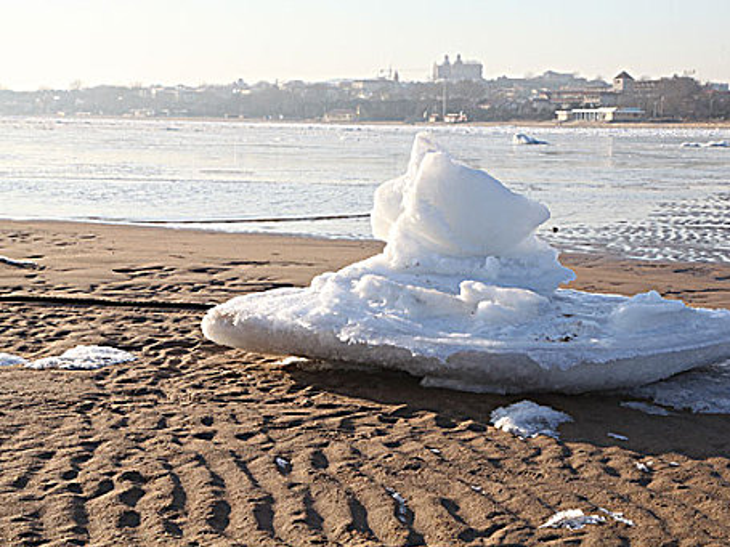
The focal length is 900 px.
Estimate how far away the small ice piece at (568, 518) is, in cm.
376.6
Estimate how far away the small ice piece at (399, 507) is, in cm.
391.0
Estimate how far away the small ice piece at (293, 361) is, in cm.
607.2
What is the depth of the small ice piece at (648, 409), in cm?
525.4
